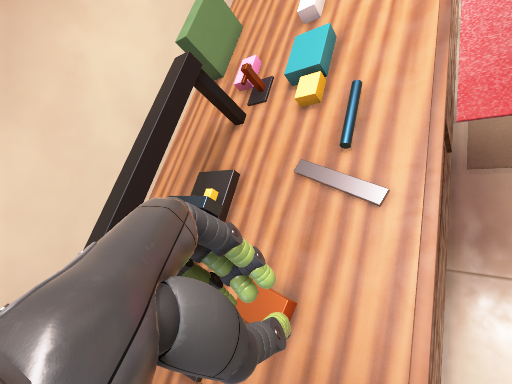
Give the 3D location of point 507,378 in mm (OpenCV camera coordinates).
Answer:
(686, 509, 785)

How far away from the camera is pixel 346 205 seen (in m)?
0.47

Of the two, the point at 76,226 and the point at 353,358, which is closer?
the point at 353,358

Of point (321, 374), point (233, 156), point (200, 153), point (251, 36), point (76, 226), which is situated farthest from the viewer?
point (76, 226)

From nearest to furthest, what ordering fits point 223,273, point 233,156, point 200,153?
point 223,273 → point 233,156 → point 200,153

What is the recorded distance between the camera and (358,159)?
490 millimetres

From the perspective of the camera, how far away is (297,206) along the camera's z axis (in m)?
0.52

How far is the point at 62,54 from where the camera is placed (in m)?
1.01

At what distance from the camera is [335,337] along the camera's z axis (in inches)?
15.40

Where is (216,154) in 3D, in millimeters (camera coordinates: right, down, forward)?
(-102, -96, 740)

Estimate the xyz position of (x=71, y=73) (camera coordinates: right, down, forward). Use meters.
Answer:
(-0.664, -0.426, 1.036)

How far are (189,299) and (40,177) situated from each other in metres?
1.12

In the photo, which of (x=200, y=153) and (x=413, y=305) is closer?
(x=413, y=305)

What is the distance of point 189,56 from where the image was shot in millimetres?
584

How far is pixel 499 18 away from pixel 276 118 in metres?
0.41

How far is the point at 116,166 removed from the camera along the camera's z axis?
1.16 metres

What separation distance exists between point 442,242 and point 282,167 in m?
0.54

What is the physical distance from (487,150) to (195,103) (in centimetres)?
105.4

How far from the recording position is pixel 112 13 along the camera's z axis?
1149mm

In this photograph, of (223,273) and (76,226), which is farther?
(76,226)

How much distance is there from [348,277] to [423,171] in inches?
7.42

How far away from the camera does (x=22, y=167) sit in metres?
0.93

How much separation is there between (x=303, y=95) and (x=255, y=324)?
53.6 cm
